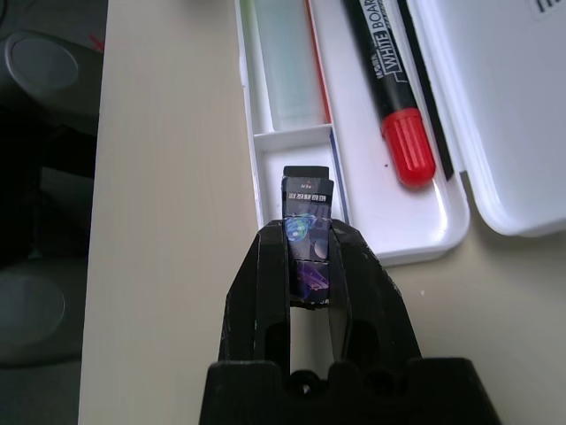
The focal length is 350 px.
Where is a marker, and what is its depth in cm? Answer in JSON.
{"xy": [403, 133], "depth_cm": 15.2}
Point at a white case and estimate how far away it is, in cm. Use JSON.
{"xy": [500, 110], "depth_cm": 13.3}
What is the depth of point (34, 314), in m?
0.28
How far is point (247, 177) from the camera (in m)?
0.16
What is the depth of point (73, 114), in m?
0.36
